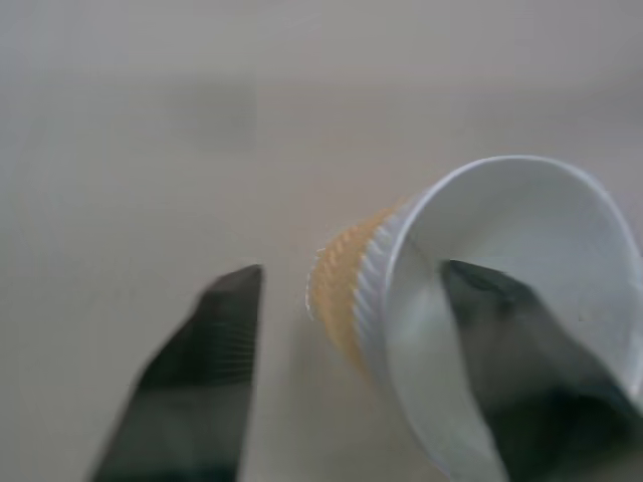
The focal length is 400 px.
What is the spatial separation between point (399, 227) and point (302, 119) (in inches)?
3.76

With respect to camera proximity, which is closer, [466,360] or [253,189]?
[466,360]

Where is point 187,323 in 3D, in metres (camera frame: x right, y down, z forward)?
(-0.026, 0.017, 0.080)

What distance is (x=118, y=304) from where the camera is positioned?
14.7cm

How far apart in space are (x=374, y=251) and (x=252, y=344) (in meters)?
0.035

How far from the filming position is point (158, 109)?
15.3 cm

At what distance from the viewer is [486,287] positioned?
8.1cm

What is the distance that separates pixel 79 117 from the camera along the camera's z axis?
14.6 centimetres

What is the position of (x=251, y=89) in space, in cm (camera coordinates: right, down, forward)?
(-2.7, -6.2, 16.4)

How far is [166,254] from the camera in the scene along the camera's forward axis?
15.2cm

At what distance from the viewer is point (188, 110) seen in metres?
0.156

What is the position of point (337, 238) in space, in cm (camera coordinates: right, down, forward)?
(0.9, -0.1, 16.2)

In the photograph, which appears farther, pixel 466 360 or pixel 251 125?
pixel 251 125

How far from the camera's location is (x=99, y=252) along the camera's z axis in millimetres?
146

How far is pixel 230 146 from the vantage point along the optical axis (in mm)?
160

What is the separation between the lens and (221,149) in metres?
0.159

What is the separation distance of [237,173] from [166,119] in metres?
0.034

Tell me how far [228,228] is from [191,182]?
23mm

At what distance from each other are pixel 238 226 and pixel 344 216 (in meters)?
0.045
